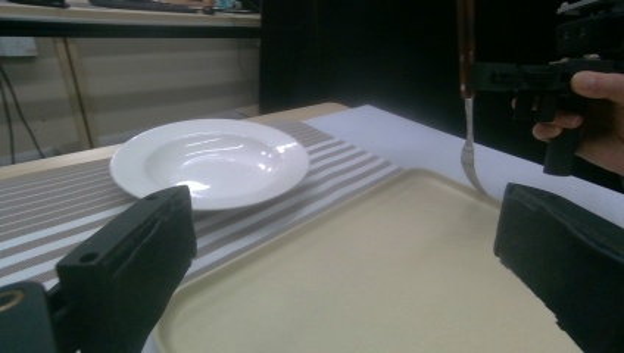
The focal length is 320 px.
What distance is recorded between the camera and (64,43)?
1158 millimetres

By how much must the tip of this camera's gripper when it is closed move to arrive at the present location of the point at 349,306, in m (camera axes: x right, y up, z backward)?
(0.019, -0.093, -0.132)

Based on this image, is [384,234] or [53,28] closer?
[384,234]

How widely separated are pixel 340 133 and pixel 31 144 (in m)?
1.272

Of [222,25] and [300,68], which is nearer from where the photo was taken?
[222,25]

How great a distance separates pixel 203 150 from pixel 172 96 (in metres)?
1.273

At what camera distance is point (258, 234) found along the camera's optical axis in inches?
12.14

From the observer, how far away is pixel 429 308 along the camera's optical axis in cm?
25.3

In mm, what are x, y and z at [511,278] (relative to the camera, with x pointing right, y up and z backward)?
(182, -93, -290)

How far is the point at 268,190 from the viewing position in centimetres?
32.8

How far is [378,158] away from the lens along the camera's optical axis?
486 mm

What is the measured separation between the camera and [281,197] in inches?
14.43

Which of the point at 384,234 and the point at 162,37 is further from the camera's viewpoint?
the point at 162,37

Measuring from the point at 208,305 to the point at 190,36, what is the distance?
1.094 m

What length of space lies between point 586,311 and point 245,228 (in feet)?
0.911

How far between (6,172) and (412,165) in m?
0.507

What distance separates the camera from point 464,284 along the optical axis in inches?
10.98

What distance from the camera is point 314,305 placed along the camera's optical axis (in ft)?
0.799

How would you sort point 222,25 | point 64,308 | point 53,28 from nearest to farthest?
point 64,308 < point 53,28 < point 222,25

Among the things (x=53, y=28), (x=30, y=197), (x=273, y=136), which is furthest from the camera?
(x=53, y=28)

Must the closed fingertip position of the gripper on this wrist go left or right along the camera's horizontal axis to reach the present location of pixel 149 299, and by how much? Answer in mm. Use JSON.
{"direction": "left", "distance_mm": 45}

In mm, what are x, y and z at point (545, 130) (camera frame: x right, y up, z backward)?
(232, 47, -316)

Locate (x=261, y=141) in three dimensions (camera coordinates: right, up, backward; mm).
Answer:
(-69, 47, -431)

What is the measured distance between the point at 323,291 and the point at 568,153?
275 mm

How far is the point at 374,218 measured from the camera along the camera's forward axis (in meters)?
0.347

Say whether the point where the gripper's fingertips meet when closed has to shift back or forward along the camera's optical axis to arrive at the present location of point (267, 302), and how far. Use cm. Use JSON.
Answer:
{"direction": "forward", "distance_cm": 12.7}

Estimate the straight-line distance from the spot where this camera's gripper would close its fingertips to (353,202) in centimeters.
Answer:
24.7
